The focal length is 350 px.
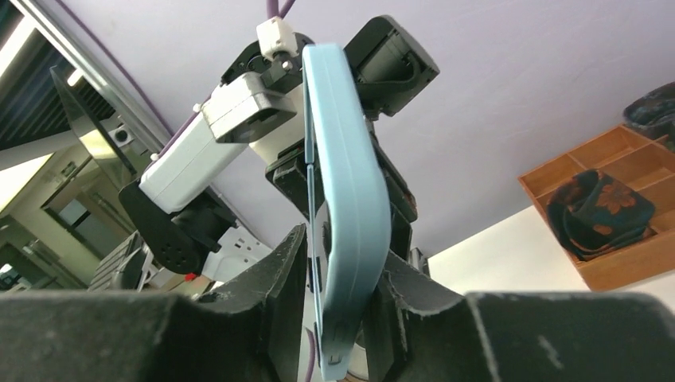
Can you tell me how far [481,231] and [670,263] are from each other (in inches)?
13.42

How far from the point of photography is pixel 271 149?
0.237 metres

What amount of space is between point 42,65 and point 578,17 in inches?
148.87

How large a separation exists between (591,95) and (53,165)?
5.696m

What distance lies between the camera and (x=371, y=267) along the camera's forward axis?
0.270ft

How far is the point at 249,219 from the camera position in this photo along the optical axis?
78.0 cm

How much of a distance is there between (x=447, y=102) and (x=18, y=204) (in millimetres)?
5908

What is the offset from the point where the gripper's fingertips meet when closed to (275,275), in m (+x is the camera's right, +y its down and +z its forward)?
(-0.014, 0.005, -0.060)

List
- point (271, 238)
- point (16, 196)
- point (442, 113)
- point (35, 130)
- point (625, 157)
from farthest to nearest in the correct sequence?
point (16, 196) > point (35, 130) > point (271, 238) > point (442, 113) > point (625, 157)

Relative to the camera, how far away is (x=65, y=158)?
447.8cm

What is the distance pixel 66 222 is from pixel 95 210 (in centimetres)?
38.1

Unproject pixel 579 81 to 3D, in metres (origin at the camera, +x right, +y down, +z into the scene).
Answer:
(0.406, -0.184, 0.568)

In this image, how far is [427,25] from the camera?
0.564m

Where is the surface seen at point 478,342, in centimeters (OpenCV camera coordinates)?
(1.3, 1.4, 3.2)

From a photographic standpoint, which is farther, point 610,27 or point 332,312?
point 610,27

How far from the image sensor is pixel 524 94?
1.937 feet

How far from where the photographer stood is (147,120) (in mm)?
701

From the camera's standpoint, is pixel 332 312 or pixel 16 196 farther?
pixel 16 196

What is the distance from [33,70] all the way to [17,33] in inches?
20.36

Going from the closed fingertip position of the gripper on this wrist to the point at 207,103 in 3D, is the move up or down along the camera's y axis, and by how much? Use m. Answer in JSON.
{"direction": "up", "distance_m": 0.068}

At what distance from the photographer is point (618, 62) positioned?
0.547 meters

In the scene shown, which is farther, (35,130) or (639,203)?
(35,130)

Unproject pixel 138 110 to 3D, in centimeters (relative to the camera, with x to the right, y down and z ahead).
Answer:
(-40.1, -16.7, 69.6)

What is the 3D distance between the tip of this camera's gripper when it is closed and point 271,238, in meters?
0.667

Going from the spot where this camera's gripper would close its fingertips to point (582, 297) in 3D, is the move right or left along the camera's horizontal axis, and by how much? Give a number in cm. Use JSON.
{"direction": "right", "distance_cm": 2.6}

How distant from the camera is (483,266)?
0.580m

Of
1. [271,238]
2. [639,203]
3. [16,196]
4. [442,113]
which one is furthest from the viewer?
[16,196]
